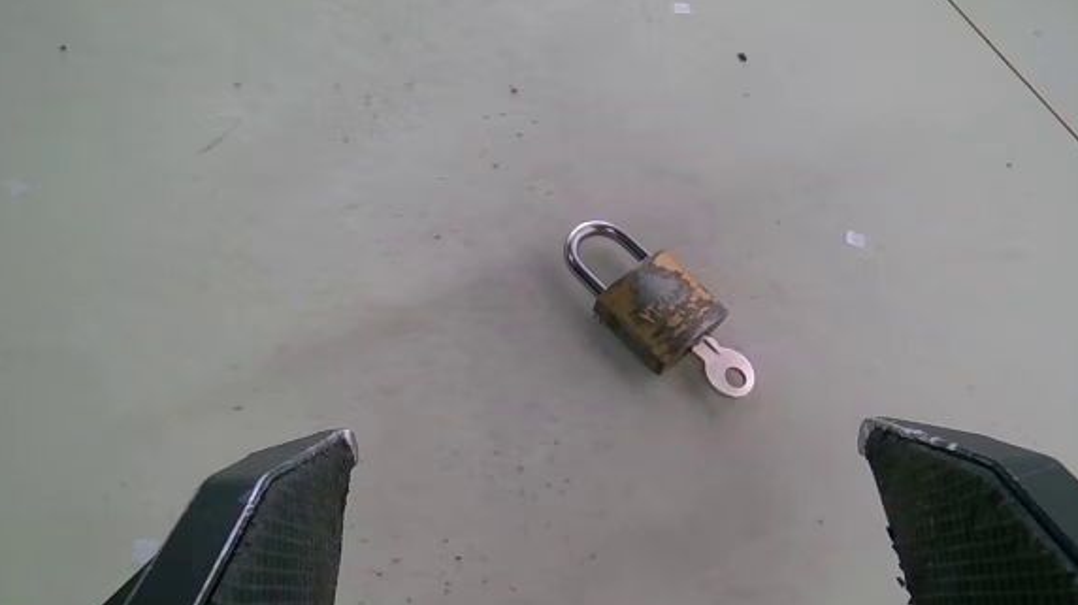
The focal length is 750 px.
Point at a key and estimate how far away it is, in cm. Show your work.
Pixel: (720, 368)
Endpoints: (700, 343), (748, 391)
Apparent size = sqrt((748 - 700)^2 + (391 - 343)^2) = 68 px
True size: about 1.7 cm
Distance from the camera = focal length * true size / apparent size = 750 * 1.7 / 68 = 18.8 cm
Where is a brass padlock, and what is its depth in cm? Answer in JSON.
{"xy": [658, 310], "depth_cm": 17.8}
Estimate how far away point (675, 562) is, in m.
0.160
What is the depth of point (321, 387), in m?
0.168
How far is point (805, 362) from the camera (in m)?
0.187
